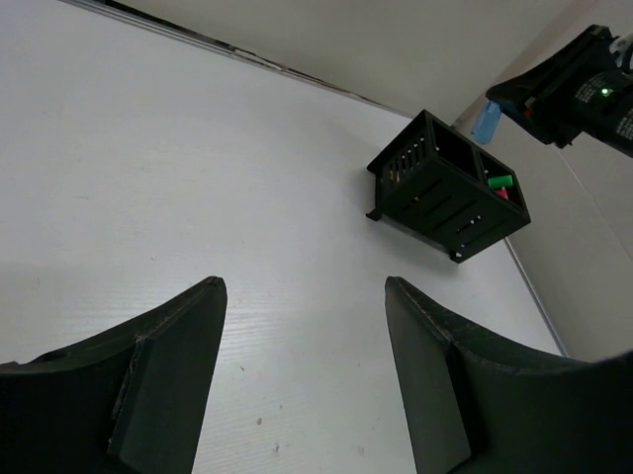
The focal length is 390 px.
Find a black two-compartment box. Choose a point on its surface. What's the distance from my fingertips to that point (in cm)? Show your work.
Where the fingertips would meet: pixel (304, 284), depth ≈ 14.9 cm
Black two-compartment box: pixel (431, 172), depth ≈ 47.2 cm
Ahead = object depth − fingertip depth = 47.2 − 14.9 = 32.3 cm
Right of the fingertips ≈ 14.3 cm
Down from the fingertips ≈ -10.2 cm
Distance = √(ahead² + right² + down²) = √(32.3² + 14.3² + (-10.2)²) = 36.8 cm
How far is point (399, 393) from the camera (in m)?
0.42
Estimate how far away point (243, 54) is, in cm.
59.3
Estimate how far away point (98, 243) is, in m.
0.33
